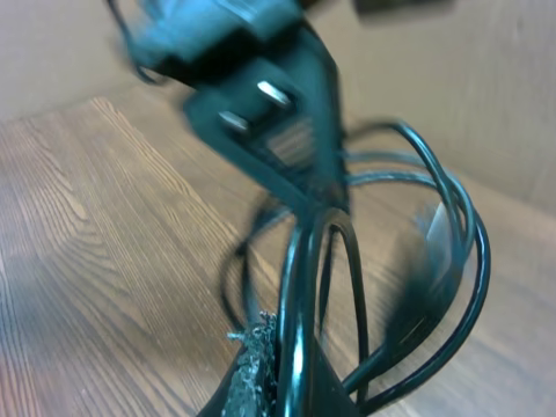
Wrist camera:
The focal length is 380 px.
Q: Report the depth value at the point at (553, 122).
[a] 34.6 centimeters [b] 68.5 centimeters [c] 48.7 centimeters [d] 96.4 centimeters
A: [c]
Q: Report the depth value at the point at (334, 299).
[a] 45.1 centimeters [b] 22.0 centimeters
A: [a]
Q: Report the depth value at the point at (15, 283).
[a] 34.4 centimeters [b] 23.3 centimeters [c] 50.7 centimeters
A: [c]
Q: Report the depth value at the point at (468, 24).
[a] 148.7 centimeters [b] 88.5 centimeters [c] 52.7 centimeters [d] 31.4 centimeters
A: [c]
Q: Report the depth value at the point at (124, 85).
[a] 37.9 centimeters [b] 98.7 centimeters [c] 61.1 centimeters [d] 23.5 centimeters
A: [b]
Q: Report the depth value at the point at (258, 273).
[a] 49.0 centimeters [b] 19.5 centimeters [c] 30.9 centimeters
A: [a]
